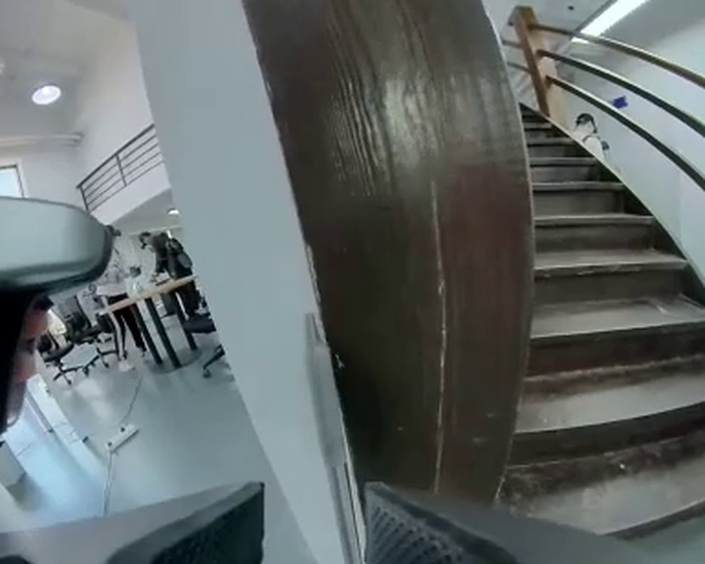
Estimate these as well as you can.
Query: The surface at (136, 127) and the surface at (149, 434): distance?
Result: 6.31 meters
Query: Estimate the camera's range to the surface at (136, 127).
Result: Estimated at 4.56 meters.
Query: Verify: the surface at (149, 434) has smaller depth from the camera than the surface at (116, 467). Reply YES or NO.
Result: NO
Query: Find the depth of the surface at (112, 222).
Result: The depth is 5.01 meters.
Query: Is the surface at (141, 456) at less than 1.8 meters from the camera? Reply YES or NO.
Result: YES
